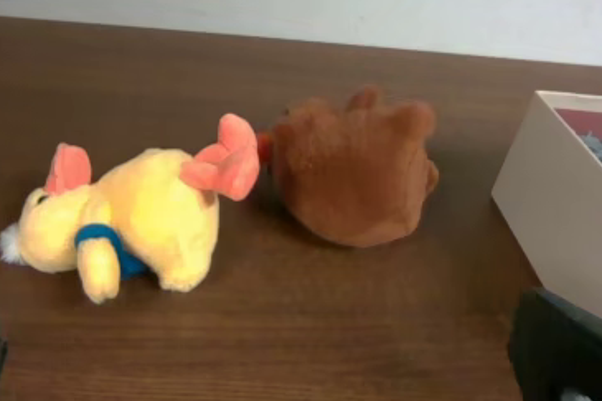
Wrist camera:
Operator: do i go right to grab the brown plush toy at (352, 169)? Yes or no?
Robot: Yes
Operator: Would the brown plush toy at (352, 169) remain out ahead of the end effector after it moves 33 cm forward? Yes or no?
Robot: No
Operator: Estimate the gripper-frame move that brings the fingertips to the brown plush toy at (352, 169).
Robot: 5.5 cm to the right, 9.2 cm down, 21.2 cm forward
